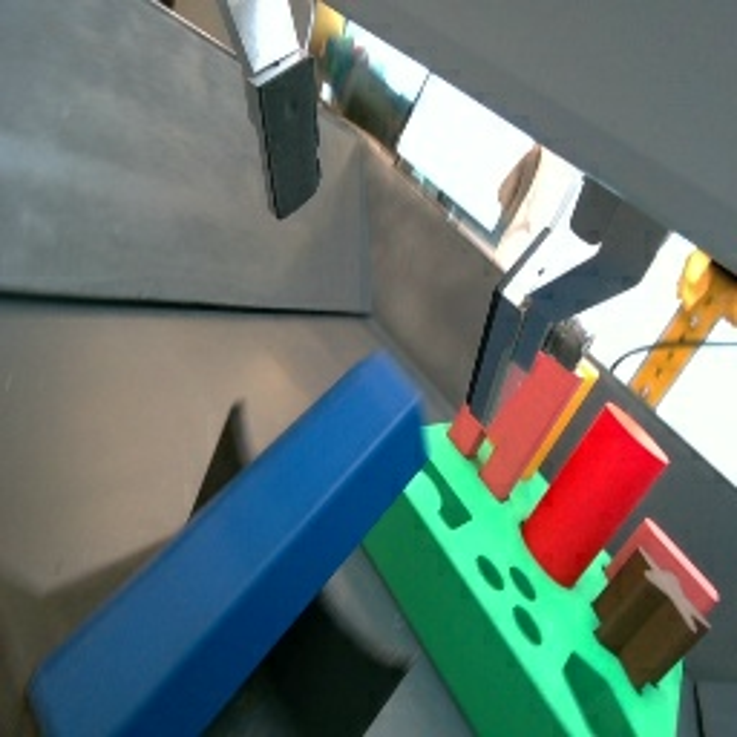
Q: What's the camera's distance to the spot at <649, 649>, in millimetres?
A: 299 mm
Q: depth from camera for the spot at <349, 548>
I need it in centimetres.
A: 18.2 cm
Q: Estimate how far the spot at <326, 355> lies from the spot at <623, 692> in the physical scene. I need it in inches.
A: 13.4 in
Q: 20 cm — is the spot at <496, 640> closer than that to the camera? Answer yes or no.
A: No
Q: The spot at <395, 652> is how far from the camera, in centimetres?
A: 18.0 cm
